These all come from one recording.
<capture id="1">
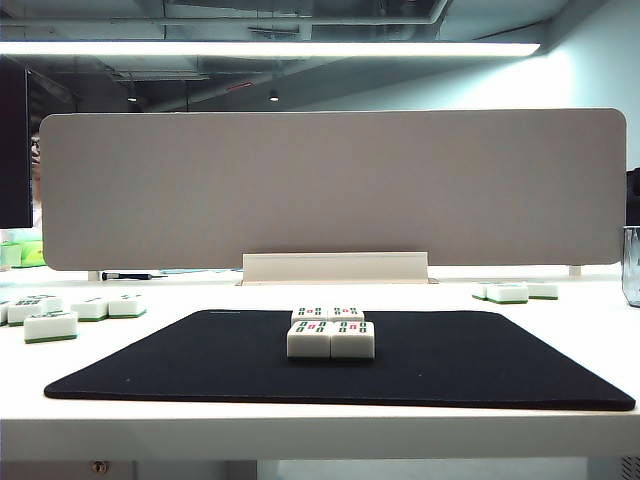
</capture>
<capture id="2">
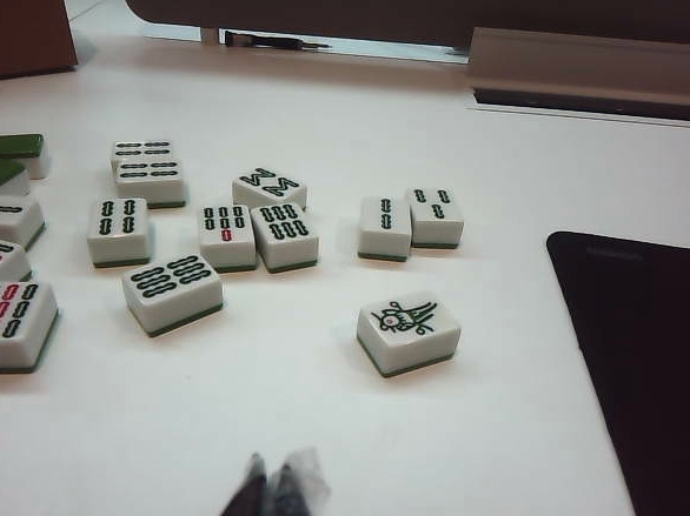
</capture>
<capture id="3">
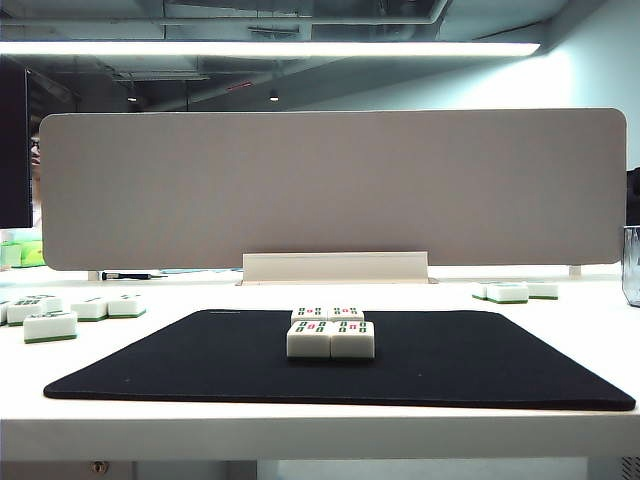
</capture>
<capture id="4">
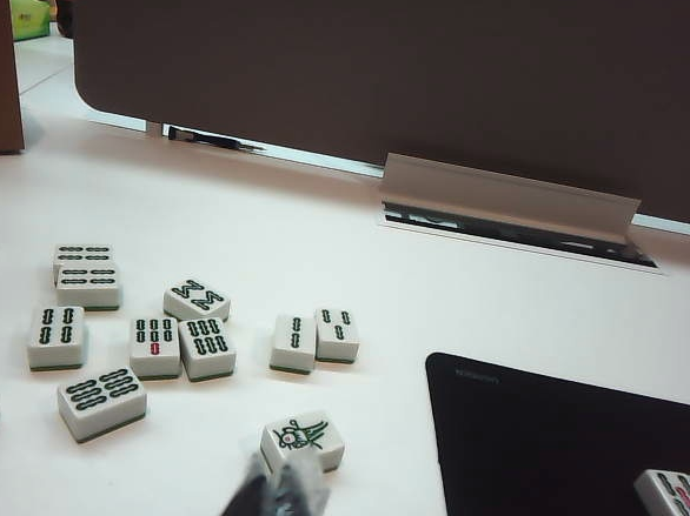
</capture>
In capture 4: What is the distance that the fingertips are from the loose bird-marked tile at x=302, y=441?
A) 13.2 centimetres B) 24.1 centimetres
B
